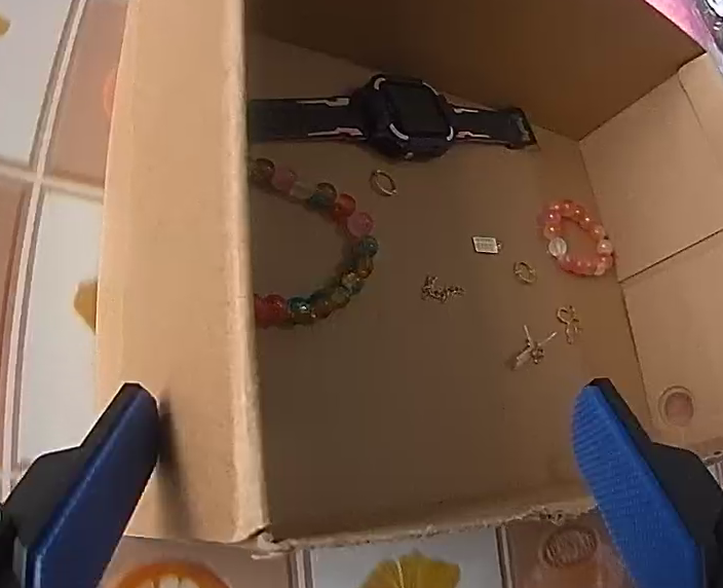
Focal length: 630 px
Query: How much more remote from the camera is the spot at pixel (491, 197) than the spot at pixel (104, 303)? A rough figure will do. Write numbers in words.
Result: Thirteen centimetres
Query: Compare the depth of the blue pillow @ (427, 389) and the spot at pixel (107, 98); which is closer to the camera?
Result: No blue pillow in this image
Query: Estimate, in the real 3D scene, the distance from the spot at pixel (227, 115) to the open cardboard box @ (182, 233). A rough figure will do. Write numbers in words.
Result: Three centimetres
